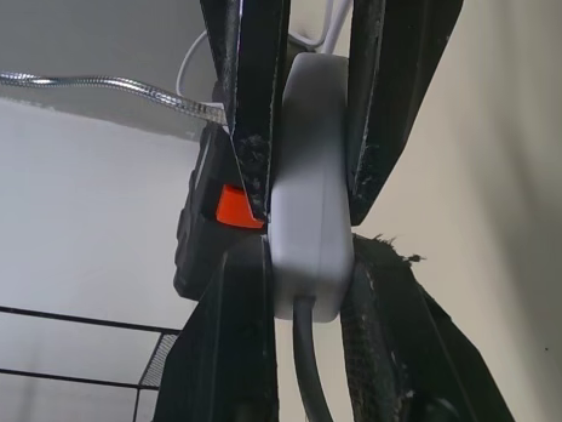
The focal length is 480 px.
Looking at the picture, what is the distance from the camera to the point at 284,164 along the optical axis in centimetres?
8.3

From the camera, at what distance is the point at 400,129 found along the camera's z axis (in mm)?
81

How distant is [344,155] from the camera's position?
0.277ft

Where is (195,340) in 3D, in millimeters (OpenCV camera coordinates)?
(-12, 19, 69)

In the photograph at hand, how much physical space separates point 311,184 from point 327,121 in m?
0.013

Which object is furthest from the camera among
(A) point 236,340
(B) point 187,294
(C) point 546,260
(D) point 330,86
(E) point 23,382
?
(E) point 23,382

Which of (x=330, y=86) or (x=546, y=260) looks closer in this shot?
(x=330, y=86)

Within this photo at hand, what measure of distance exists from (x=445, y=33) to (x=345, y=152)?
0.080ft

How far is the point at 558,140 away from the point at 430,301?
10.0 centimetres

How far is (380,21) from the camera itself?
70mm

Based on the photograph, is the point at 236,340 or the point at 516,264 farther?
the point at 516,264

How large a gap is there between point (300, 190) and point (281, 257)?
0.039ft

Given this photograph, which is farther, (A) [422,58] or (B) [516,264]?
(B) [516,264]

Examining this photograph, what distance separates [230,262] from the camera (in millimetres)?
77

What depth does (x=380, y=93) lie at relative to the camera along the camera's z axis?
0.077m

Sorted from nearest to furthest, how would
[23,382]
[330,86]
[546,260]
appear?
1. [330,86]
2. [546,260]
3. [23,382]

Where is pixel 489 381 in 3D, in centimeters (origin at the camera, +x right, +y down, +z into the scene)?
(2.9, 2.3, 6.6)

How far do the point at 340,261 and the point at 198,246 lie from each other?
0.378 metres

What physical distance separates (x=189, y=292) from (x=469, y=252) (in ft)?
1.205

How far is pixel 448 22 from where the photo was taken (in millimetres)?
72

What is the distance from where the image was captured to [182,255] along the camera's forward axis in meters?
0.475

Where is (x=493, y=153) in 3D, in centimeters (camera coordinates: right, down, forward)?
(7.5, -2.0, 17.0)

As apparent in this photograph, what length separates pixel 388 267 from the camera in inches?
2.99
